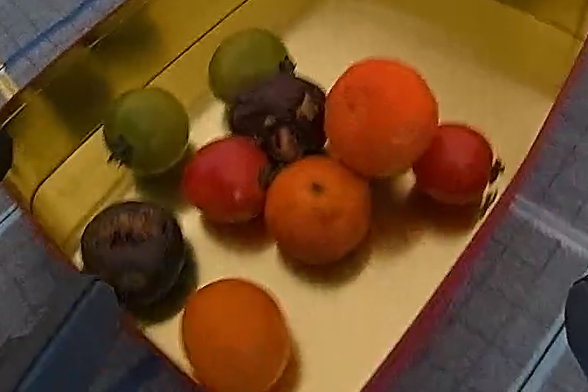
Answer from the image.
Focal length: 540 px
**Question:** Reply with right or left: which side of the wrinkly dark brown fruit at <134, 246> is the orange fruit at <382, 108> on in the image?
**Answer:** Right.

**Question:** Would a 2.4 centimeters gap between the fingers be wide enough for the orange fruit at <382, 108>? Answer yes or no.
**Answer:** No.

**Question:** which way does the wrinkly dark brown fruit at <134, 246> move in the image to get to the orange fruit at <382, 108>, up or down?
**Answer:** Up.

